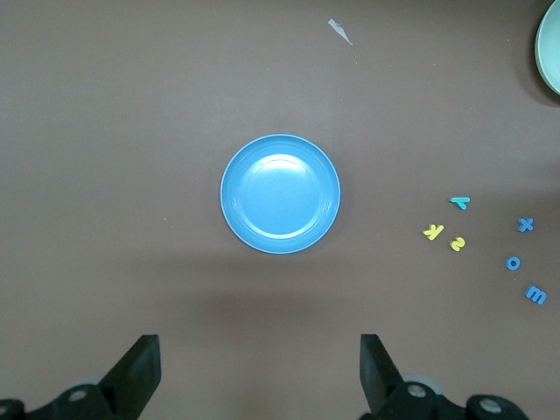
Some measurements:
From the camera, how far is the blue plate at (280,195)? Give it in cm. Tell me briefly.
Close to 57.6 centimetres.

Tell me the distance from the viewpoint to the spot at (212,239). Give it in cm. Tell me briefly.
Estimated at 58.4 centimetres.

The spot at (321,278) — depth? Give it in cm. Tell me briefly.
Depth: 60.4 centimetres.

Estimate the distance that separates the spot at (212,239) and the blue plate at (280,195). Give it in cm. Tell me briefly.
Around 13.9 centimetres, point to point.

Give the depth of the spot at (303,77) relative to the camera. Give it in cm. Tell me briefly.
Roughly 56.7 centimetres from the viewpoint.

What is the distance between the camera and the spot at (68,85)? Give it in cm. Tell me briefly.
Around 54.4 centimetres.

